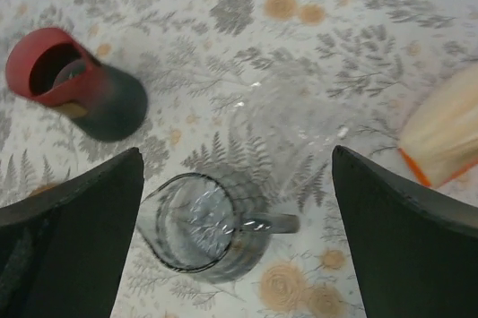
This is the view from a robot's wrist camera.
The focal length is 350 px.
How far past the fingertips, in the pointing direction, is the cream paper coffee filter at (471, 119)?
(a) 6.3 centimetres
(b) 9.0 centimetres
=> b
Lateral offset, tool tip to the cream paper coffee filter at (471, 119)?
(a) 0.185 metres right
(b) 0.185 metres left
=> a
